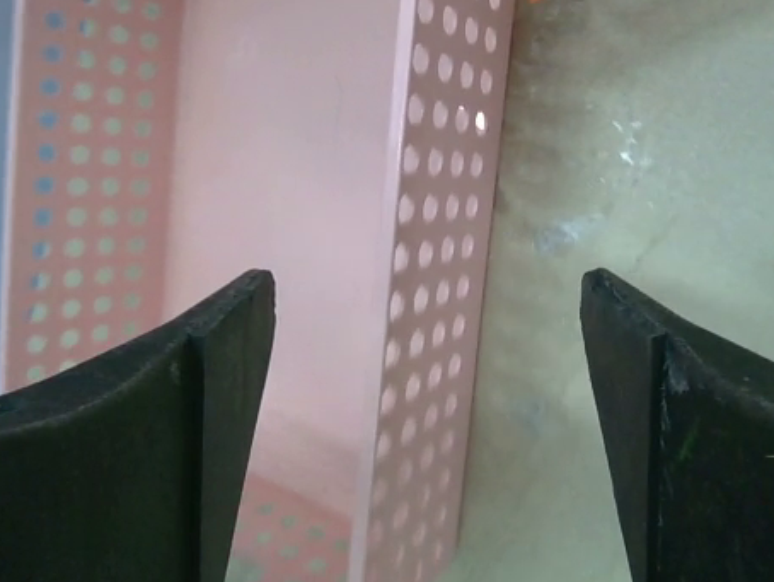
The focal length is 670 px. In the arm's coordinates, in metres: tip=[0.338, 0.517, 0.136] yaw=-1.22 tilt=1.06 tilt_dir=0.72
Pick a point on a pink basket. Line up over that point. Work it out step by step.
Pink basket: at (263, 43)
Spot straight below the gripper: (593, 271)
Gap right in the picture ≈ -0.159 m
Gap up in the picture ≈ 0.108 m
Picture right, in the arm's axes = (cos(yaw), sin(yaw)) = (cos(-1.22), sin(-1.22)) = (0.344, -0.939)
Picture up, in the arm's axes = (-sin(yaw), cos(yaw)) = (0.939, 0.344)
Move = gap right · picture right + gap up · picture up = -0.159 · (0.344, -0.939) + 0.108 · (0.939, 0.344) = (0.047, 0.186) m
New position = tip + move = (0.338, 0.517) + (0.047, 0.186) = (0.385, 0.703) m
Distance to move = √(0.047² + 0.186²) = 0.192 m
Lined up already (within 0.02 m)? 0.192 ≥ 0.02, so no
